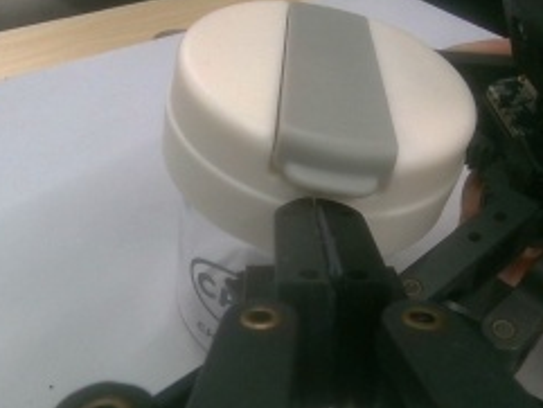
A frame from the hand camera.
Out of pixel (528, 208) and pixel (523, 343), the one further from the camera is pixel (528, 208).
Of pixel (192, 197) and pixel (134, 278), the lower depth value goes to pixel (192, 197).
Looking through the camera, pixel (402, 116) is about 10 cm away.
The estimated depth of pixel (197, 161) from the camera is 11 cm.
